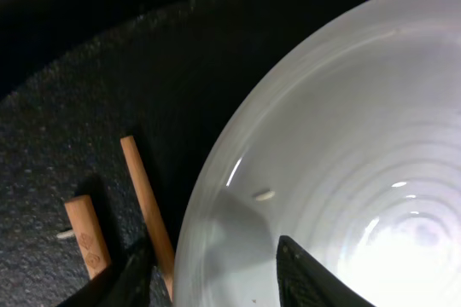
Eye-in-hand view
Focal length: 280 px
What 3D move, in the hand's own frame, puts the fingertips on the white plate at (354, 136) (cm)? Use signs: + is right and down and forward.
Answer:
5.1, -3.4, 2.1
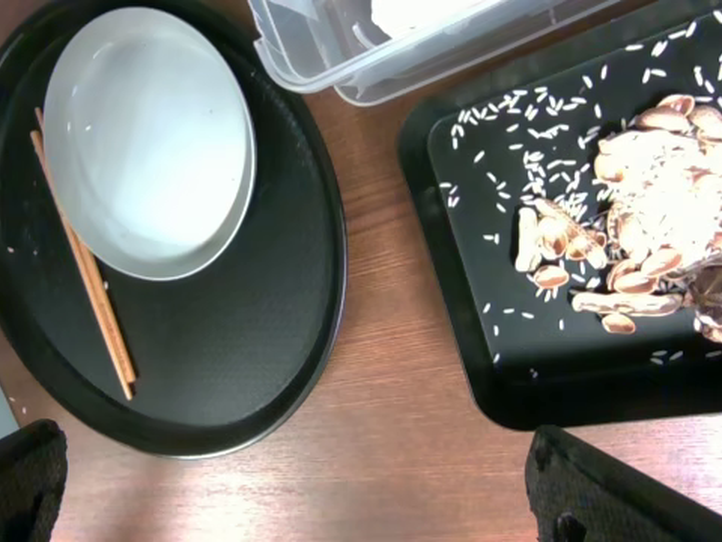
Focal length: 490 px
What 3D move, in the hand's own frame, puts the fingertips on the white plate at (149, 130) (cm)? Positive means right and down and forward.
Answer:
-10.9, -1.6, 29.8
